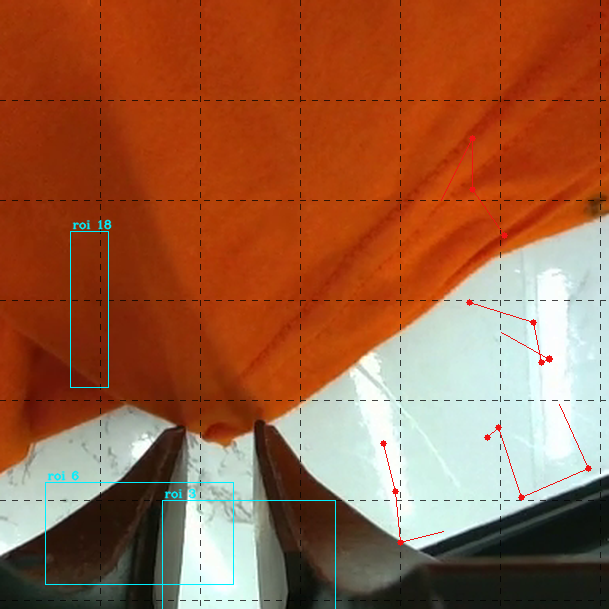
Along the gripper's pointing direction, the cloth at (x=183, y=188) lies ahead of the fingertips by 0.7 inches.
